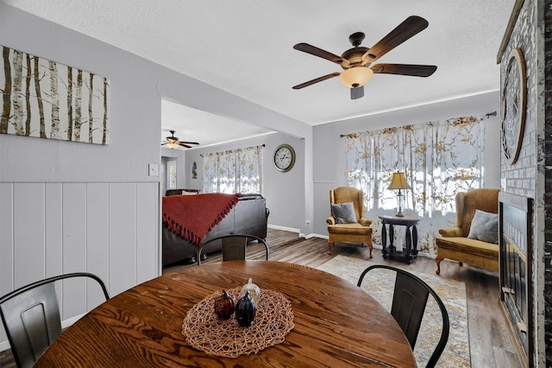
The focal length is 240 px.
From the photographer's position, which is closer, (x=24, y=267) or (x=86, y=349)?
(x=86, y=349)

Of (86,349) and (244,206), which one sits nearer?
(86,349)

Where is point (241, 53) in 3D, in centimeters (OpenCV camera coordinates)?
(-34, -125, 235)

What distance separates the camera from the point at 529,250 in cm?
132

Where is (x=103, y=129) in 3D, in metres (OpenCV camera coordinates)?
(-1.47, -0.46, 2.07)

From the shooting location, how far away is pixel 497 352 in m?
1.65

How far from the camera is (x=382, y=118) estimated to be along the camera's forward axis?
4230 millimetres

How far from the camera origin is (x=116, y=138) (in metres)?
2.17

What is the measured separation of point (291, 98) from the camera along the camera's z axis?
352 centimetres

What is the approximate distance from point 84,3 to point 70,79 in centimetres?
56

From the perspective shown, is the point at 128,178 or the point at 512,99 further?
the point at 128,178

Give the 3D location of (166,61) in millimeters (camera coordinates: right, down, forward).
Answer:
(-1102, -1223, 2451)

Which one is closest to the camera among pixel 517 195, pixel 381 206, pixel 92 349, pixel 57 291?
pixel 92 349

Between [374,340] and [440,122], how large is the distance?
3.85 metres

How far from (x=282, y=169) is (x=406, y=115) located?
8.81 feet

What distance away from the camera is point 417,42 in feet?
7.11

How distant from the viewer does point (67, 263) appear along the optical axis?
1.89 meters

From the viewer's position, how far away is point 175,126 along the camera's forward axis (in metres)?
5.25

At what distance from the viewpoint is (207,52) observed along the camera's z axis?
7.59ft

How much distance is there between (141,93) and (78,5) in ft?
2.46

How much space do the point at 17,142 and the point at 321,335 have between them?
2.30 m

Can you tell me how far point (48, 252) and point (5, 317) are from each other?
1.20 metres

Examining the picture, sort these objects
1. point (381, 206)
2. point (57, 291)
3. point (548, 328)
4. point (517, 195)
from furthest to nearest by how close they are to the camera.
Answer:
point (381, 206) > point (57, 291) > point (517, 195) > point (548, 328)
